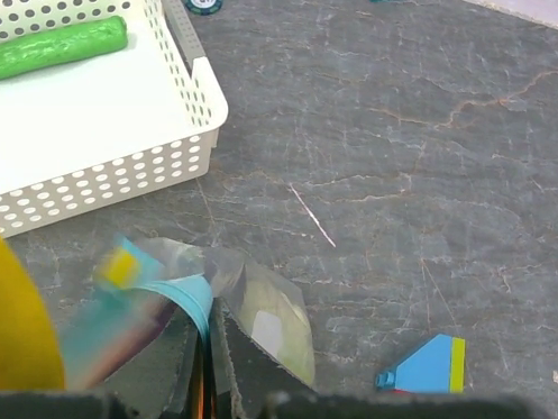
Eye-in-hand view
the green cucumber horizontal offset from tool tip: 11.4 cm to the left
